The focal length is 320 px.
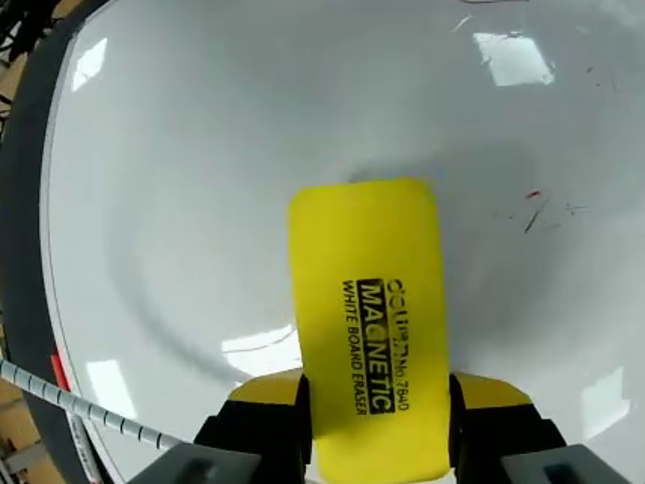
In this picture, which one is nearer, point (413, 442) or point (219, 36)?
point (413, 442)

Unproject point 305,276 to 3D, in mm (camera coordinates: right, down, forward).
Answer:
(-6, 11, 99)

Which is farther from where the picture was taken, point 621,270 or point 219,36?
point 219,36

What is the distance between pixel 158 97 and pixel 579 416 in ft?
1.088

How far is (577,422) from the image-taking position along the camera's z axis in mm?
120

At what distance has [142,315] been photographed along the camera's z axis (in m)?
0.167

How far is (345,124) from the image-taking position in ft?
0.501

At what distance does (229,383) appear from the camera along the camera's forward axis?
0.509 ft

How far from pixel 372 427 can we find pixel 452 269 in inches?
3.28

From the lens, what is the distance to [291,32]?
16.3 cm

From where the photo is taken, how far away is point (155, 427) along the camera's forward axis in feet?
0.535

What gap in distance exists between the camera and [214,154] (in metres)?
0.164

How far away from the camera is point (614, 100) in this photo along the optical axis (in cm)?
12.5

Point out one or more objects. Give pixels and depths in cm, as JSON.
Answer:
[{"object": "yellow eraser", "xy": [365, 320], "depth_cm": 9.4}]

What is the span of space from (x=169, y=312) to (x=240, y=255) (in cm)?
5.7

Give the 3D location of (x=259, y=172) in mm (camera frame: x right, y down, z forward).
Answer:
(-33, -35, 159)

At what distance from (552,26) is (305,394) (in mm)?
253

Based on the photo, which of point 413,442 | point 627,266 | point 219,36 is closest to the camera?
point 413,442
